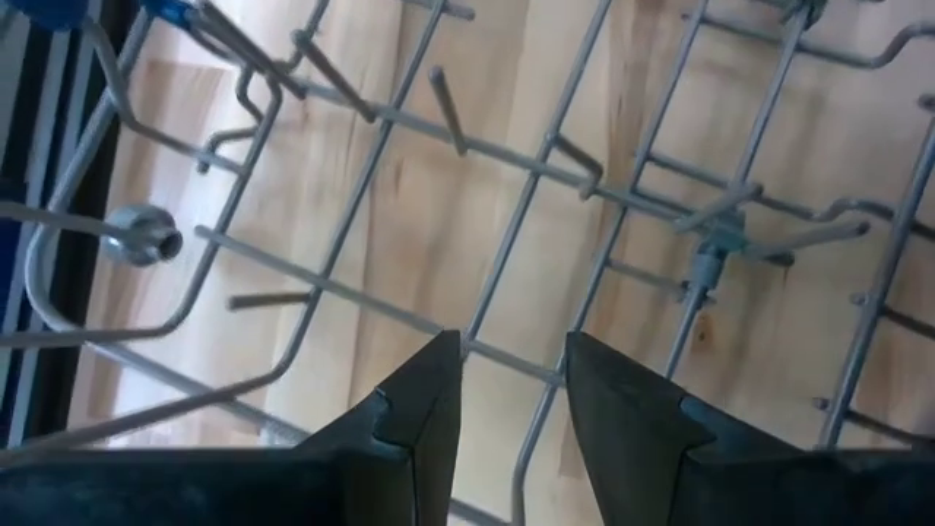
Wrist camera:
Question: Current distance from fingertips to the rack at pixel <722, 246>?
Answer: 115 millimetres.

